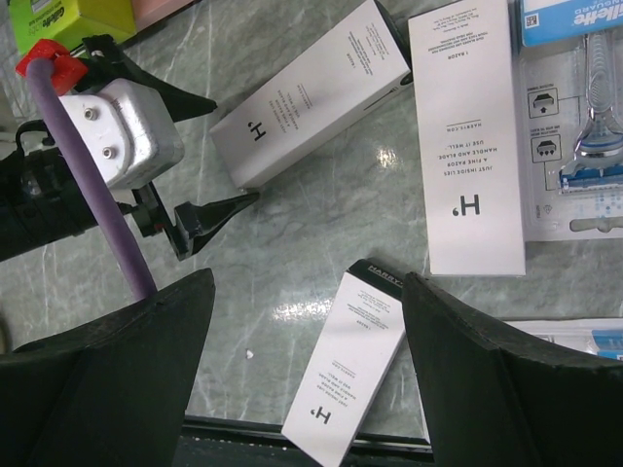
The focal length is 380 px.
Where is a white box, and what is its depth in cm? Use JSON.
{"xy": [355, 67], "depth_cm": 26.0}
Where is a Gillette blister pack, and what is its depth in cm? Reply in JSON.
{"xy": [571, 73], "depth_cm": 22.9}
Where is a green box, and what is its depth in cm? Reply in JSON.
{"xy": [65, 21], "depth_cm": 31.6}
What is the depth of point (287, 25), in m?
0.31
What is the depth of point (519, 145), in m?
0.22
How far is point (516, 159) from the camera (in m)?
0.22
